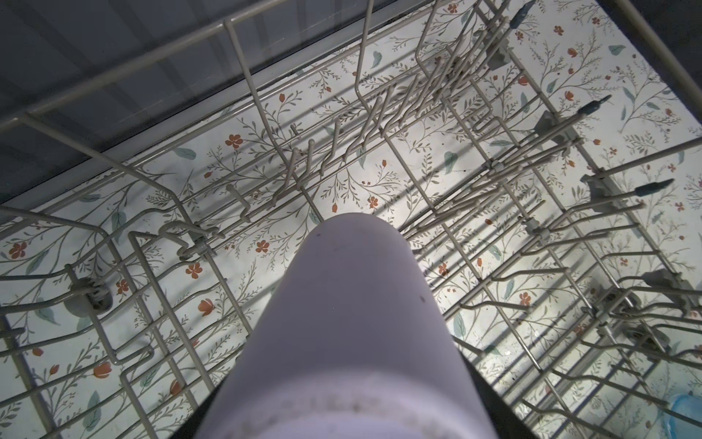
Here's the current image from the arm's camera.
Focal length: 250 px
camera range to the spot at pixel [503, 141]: 34.0 cm
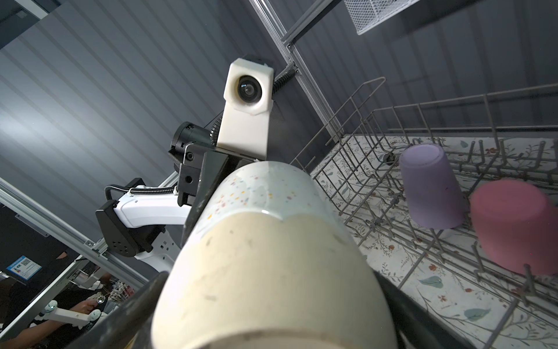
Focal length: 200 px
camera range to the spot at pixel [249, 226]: 6.5 cm
